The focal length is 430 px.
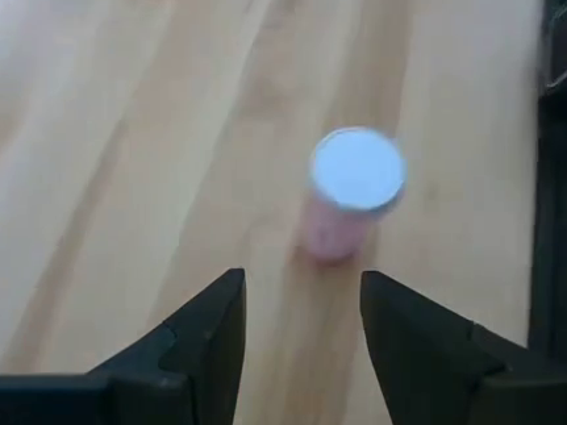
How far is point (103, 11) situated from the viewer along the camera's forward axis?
219mm

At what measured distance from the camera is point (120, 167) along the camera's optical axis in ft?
0.614

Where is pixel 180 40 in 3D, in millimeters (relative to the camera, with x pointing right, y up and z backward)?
(-53, 88, -215)

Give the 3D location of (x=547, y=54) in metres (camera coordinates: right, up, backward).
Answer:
(0.132, 0.079, -0.218)

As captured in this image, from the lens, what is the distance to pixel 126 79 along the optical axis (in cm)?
20.5

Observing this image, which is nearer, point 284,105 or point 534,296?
point 534,296

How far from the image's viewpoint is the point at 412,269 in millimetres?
179

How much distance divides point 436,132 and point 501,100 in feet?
0.133

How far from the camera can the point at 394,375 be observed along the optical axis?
8.6cm

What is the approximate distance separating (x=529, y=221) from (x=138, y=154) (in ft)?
0.578

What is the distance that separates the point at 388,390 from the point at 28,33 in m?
0.234

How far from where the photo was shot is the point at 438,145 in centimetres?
20.2

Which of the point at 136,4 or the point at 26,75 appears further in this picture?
the point at 136,4

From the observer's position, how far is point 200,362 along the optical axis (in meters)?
0.062

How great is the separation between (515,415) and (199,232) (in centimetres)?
14.3

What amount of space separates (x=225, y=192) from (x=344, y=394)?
94 mm

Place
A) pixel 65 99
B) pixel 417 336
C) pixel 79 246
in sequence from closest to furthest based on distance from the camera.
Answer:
pixel 417 336, pixel 79 246, pixel 65 99

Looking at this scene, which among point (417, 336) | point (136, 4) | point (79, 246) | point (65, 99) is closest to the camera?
point (417, 336)

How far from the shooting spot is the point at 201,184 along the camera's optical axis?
7.35 inches

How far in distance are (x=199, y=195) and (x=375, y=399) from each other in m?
0.108

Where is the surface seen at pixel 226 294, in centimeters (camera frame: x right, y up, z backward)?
(-1.2, -1.7, -8.9)

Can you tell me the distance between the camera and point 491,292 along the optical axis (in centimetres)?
17.7

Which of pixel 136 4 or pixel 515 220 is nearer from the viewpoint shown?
pixel 515 220
